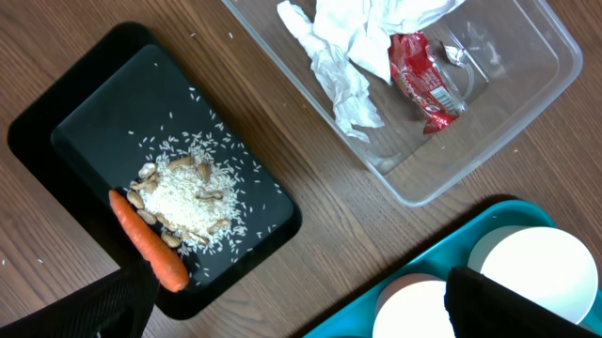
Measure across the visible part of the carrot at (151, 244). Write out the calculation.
Actual size ≈ 13.1 cm
Opposite edges: (114, 190), (182, 288)
Apparent size = sqrt((182 - 114)^2 + (288 - 190)^2) = 119 px
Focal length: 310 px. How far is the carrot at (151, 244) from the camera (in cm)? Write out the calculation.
Distance from the camera = focal length * actual size / apparent size = 310 * 13.1 / 119 = 34.1 cm
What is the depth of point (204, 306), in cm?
32.8
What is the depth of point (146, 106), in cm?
33.1
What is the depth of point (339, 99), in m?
0.28
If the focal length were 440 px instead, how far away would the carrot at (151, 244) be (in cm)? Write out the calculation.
Distance from the camera = focal length * actual size / apparent size = 440 * 13.1 / 119 = 48.4 cm
